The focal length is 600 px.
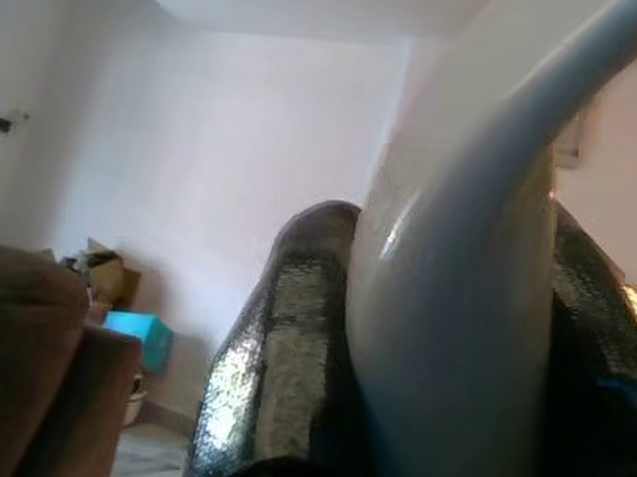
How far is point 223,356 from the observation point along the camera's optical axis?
6.4cm

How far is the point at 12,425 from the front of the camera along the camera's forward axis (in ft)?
2.829

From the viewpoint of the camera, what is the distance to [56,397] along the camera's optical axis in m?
0.906

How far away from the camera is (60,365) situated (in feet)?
2.927

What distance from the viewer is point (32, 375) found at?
0.869 meters

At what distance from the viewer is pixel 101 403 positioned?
95.3 centimetres

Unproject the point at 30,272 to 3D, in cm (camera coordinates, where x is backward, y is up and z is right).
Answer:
(-89.4, -4.9, -42.3)

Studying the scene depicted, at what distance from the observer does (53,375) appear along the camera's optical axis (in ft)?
2.906

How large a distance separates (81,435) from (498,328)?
99.3 cm

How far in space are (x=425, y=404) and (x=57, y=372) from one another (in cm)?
93.5

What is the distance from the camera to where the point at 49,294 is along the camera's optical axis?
35.24 inches

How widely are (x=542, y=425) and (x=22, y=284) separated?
93.4 centimetres

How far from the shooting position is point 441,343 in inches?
2.18

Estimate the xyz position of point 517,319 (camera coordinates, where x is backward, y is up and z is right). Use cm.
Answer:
(-5.6, -0.8, 1.9)

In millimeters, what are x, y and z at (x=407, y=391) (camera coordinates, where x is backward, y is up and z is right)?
(-57, -15, 9)
